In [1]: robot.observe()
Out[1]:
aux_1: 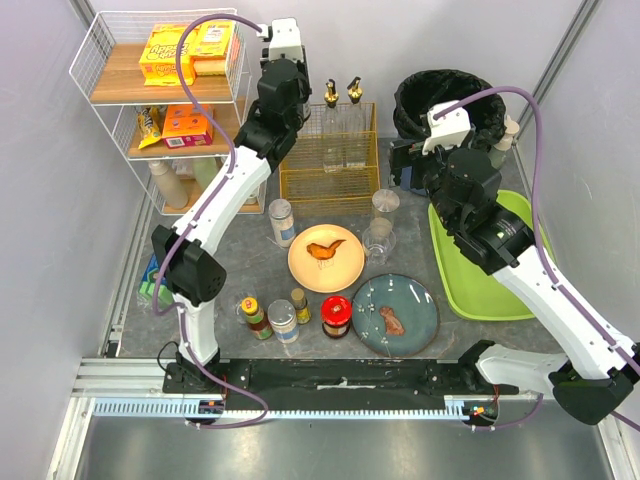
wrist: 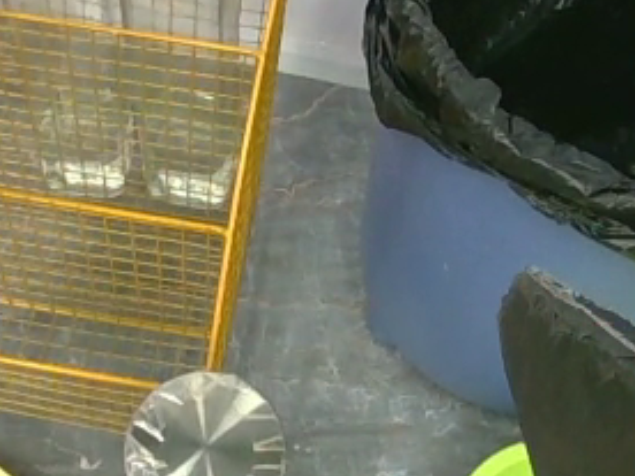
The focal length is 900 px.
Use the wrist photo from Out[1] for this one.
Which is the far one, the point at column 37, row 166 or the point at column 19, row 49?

The point at column 37, row 166.

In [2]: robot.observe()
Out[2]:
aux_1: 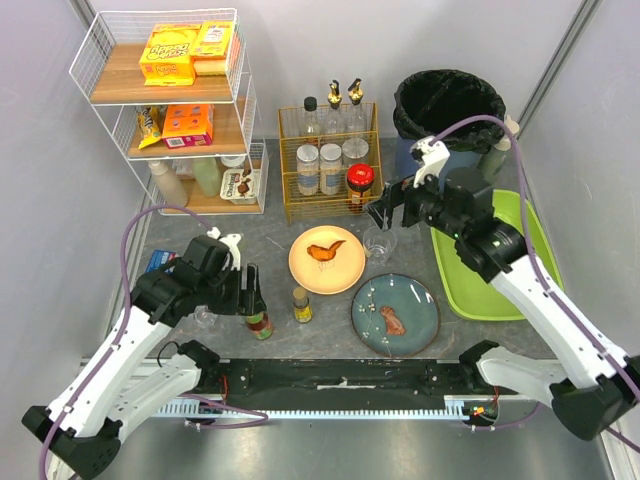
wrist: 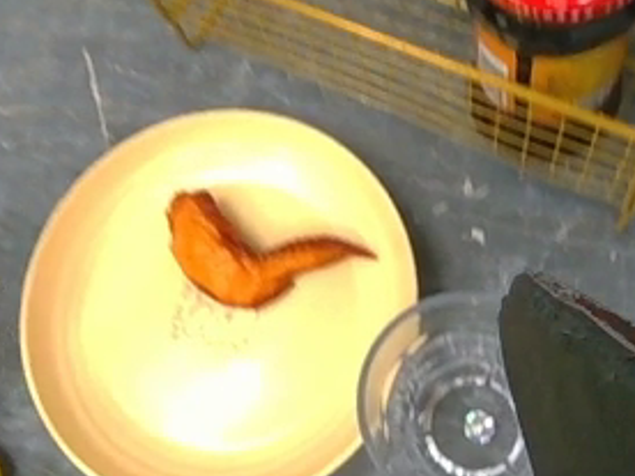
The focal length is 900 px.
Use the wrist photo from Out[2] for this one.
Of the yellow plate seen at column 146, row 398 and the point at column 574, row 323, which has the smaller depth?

The point at column 574, row 323.

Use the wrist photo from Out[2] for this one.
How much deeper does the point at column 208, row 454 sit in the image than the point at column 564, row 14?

145mm.

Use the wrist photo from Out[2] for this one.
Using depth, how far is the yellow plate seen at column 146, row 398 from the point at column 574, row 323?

357mm.

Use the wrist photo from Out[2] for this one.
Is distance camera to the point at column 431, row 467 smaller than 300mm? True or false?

False.

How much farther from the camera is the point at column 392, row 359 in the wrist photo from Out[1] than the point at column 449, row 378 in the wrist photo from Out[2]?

154mm.

